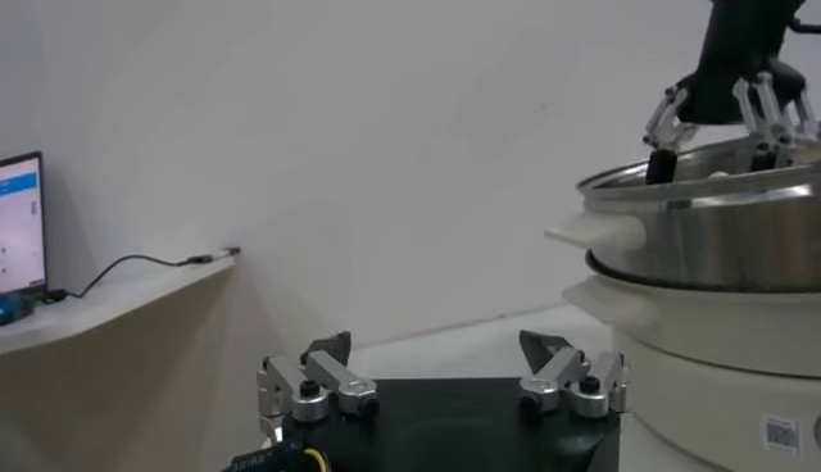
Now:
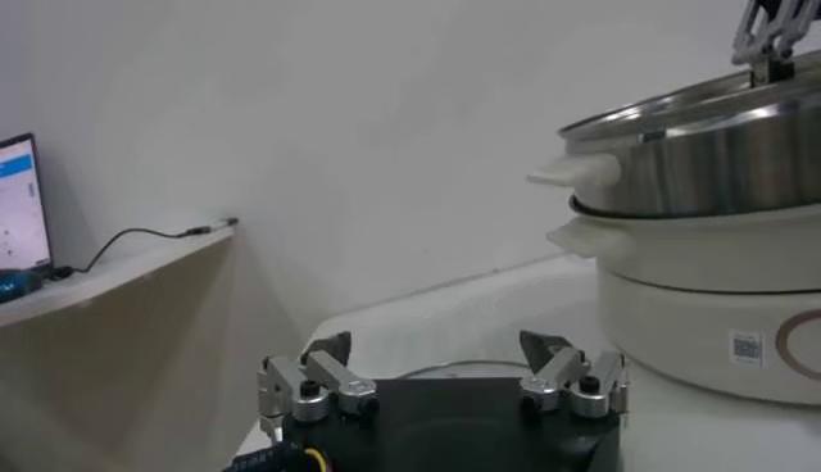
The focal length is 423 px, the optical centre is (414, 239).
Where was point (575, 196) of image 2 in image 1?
[591, 253]
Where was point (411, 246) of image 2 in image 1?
[415, 286]
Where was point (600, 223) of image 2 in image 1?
[621, 287]
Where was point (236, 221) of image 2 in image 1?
[238, 250]
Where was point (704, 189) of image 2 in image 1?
[737, 263]
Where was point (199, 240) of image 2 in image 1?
[199, 270]
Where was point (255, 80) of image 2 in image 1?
[269, 111]
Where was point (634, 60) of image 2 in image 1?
[647, 113]
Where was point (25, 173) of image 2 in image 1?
[28, 191]
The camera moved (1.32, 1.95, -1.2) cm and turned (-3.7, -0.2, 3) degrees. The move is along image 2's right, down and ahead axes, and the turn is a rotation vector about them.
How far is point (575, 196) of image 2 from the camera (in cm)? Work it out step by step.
In image 1: (591, 253)
Lens distortion: small
Corrected for the turn = (591, 253) rotated by (3.7, 0.2, -3) degrees = (593, 216)
Parallax in y = 216 − 196 = 20 px
Pixels from centre = 216 − 239 = -23 px
Depth = (focal length × move down − pixels from centre × move ahead) ÷ parallax = (423 × 1.95 − (-23) × (-1.2)) ÷ 20 = (824.85 − 27.6) ÷ 20 = 797.25 ÷ 20 = 39.9 cm
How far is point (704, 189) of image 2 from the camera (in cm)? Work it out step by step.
In image 1: (737, 263)
Lens distortion: small
Corrected for the turn = (737, 263) rotated by (3.7, 0.2, -3) degrees = (739, 219)
Parallax in x = 739 − 704 = 35 px
Pixels from centre = 739 − 414 = 325 px
Depth = (focal length × move right − pixels from centre × move ahead) ÷ parallax = (423 × 1.32 − 325 × (-1.2)) ÷ 35 = (558.36 − (-390)) ÷ 35 = 948.36 ÷ 35 = 27.1 cm
